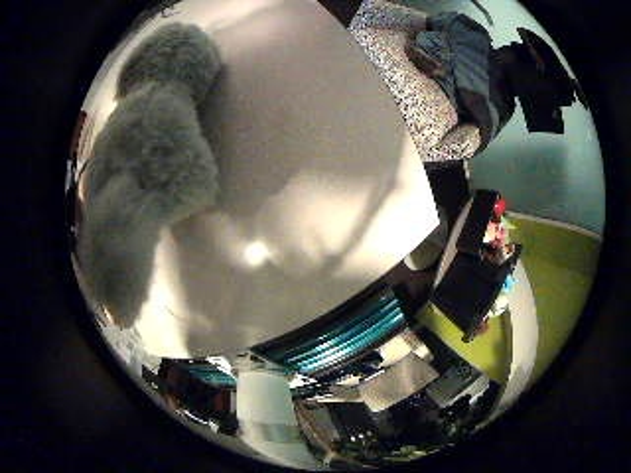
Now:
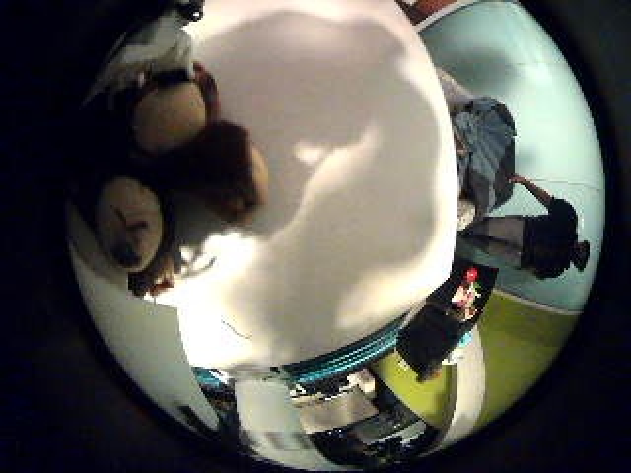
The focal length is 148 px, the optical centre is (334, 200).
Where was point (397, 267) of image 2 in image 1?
[279, 227]
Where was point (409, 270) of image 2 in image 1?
[313, 229]
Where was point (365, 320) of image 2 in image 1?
[279, 304]
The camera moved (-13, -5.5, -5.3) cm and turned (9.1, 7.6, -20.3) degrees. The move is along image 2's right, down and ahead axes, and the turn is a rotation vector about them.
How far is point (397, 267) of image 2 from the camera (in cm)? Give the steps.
Match in image 1: (279, 227)
Lens distortion: small
With the camera's turn undone = (279, 227) rotated by (-9.1, -7.6, 20.3) degrees = (242, 227)
Disparity in x = 242 - 397 = -155 px
Pixels from centre = 242 - 334 = -92 px
Depth = (focal length * move right - pixels from centre * move ahead) / disparity = (148 * (-13) - (-92) * (-5.3)) / (-155) = (-1924 - 487.6) / (-155) = -2411.6 / (-155) = 15.6 cm
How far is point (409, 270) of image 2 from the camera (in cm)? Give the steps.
Match in image 1: (313, 229)
Lens distortion: too large to triangulate
Depth ~ 15.7 cm
